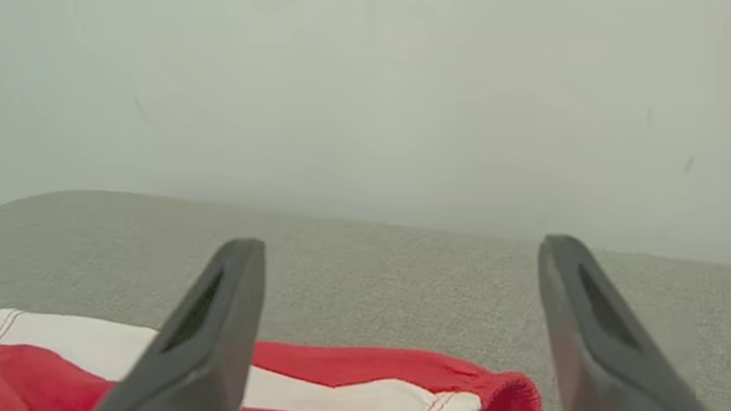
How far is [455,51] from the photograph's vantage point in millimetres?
553

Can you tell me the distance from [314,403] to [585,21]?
0.350 metres

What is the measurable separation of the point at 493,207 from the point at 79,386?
0.374m

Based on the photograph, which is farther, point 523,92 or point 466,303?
point 523,92

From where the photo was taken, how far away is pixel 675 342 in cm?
32.5

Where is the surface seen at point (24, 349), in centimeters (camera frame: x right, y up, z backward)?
(-17.7, -7.5, -37.5)

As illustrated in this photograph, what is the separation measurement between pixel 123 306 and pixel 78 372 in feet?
0.286

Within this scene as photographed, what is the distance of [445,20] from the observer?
1.782 ft

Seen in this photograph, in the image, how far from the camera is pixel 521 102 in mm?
545

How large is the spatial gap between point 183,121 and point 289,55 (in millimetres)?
172

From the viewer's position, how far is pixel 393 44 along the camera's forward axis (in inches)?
22.73

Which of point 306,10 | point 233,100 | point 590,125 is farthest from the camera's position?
point 233,100

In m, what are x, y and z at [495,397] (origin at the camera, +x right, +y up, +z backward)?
(0.046, -0.069, -0.246)

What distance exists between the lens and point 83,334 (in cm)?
37.8

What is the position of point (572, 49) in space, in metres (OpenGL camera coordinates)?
(0.155, 0.116, -0.504)

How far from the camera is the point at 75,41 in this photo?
2.531 feet

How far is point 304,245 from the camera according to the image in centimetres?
47.4

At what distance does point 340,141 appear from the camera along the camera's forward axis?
0.656 metres

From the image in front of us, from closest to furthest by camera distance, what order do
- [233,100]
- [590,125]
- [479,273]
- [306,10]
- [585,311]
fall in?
[585,311], [479,273], [590,125], [306,10], [233,100]

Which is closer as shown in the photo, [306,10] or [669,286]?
[669,286]

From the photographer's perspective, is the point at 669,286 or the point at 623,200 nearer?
the point at 669,286

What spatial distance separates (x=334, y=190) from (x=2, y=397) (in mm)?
405

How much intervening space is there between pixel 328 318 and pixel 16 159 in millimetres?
720
